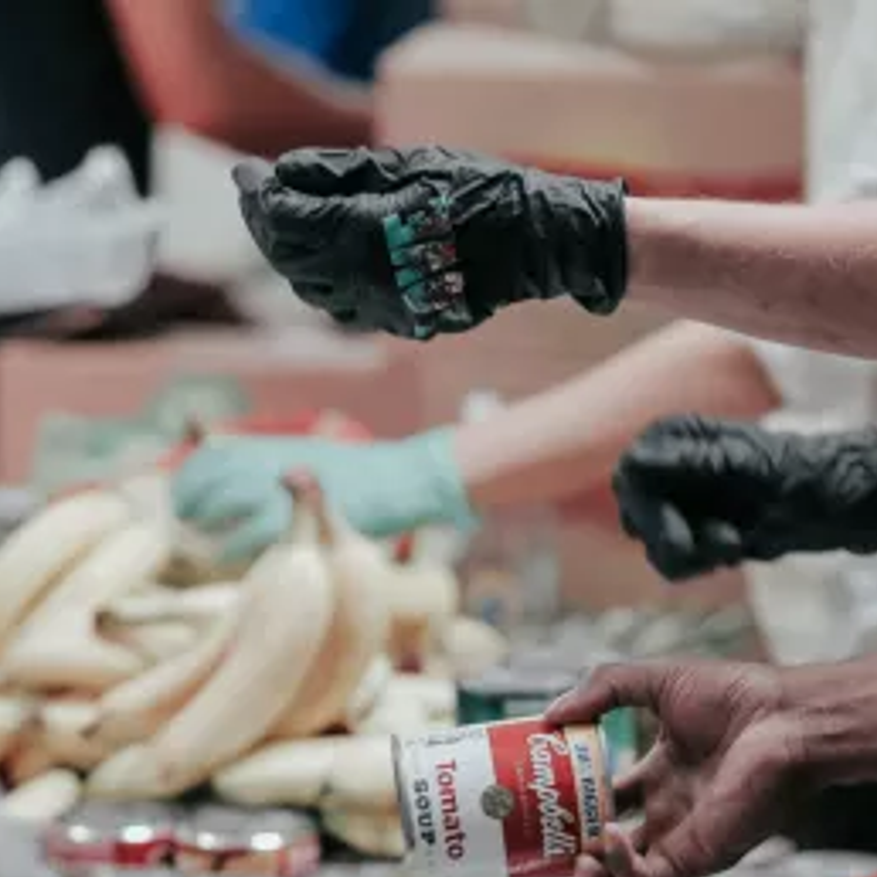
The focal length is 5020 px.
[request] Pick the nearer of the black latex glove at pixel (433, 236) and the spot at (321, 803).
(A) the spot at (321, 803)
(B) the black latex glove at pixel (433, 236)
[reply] B
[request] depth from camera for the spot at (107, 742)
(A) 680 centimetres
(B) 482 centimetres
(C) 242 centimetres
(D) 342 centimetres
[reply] D
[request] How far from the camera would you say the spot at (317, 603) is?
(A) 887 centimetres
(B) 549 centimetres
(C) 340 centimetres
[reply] C
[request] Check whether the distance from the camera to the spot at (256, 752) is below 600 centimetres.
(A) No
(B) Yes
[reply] B
